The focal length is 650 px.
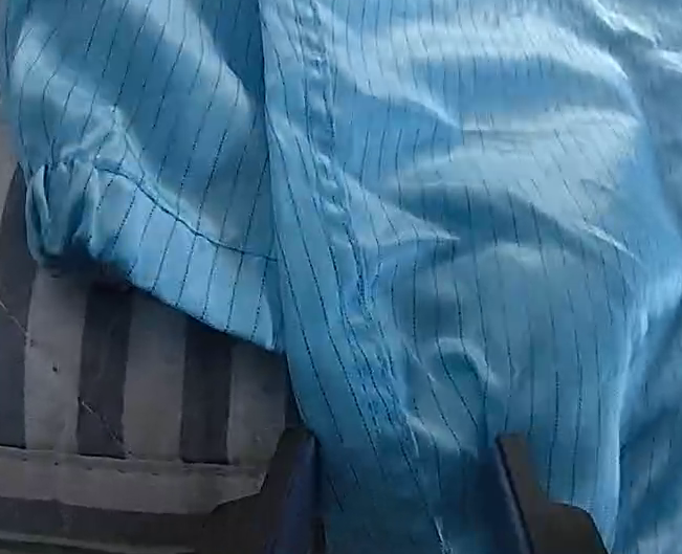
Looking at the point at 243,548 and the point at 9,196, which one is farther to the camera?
the point at 9,196

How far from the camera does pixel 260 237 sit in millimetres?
141

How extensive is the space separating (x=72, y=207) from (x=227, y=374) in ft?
0.160

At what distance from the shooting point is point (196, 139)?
0.144 m

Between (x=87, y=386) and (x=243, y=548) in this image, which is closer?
(x=243, y=548)

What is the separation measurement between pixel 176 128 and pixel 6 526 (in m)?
0.098

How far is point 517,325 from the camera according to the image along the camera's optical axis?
13.6 cm

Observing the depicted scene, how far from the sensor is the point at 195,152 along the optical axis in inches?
5.64

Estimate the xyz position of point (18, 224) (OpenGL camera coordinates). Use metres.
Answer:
(-0.075, 0.012, -0.136)

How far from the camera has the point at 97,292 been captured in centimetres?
13.6

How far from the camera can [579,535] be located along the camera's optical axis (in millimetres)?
87

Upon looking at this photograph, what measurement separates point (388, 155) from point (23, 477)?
0.362ft

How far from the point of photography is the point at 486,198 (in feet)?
0.479

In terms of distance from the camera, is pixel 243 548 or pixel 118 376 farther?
pixel 118 376

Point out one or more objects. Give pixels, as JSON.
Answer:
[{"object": "light blue pinstriped garment", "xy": [500, 67]}]

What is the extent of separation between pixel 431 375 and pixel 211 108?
0.080 m

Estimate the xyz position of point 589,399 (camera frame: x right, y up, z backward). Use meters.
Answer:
(0.055, -0.027, -0.133)

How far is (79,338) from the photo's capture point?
13.2 centimetres
